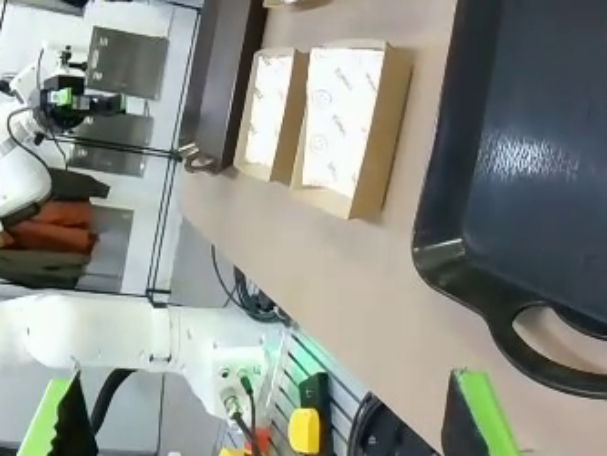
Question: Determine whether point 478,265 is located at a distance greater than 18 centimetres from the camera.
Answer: yes

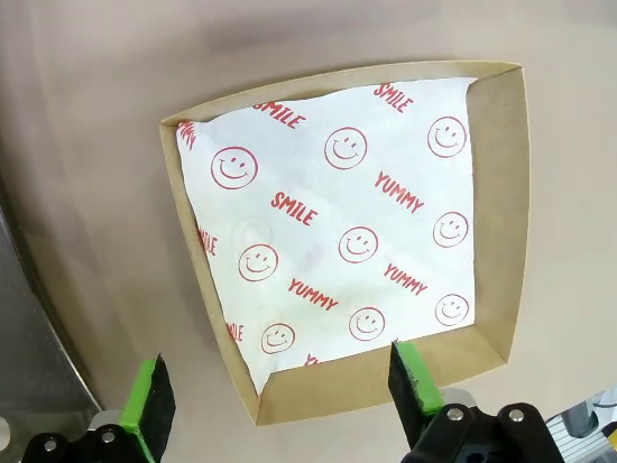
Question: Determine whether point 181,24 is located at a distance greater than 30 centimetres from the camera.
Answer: no

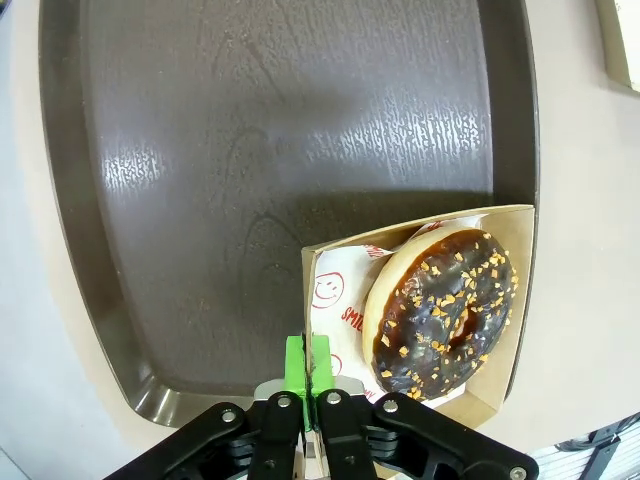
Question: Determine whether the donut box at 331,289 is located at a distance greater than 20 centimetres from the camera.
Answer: no

